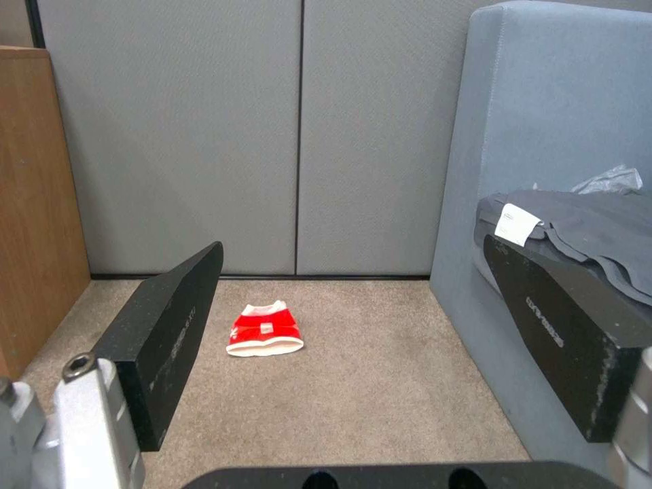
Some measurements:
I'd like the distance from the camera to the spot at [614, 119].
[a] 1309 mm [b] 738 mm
[b] 738 mm
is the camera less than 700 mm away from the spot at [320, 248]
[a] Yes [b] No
[b] No
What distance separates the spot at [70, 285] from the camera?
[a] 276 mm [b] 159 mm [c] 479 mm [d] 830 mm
[d] 830 mm
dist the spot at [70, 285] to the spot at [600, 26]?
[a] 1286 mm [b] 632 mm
[a] 1286 mm
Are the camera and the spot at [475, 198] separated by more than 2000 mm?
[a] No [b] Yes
[a] No
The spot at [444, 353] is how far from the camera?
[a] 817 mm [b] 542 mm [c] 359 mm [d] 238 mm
[a] 817 mm
